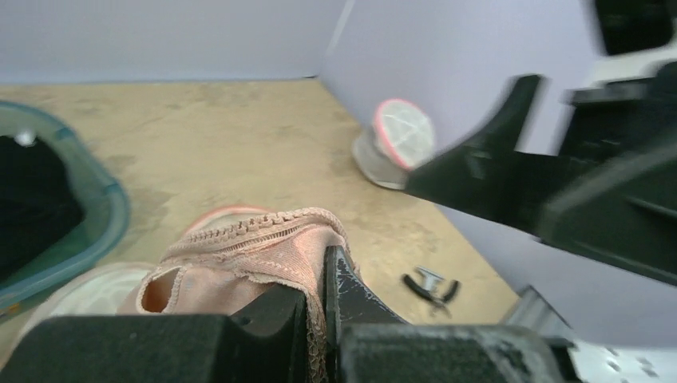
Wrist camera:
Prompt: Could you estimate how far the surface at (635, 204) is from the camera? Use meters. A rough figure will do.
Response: 0.12 meters.

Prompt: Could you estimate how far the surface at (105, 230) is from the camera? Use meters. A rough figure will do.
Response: 0.34 meters.

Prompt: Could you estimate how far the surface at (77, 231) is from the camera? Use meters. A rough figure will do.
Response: 0.37 meters.

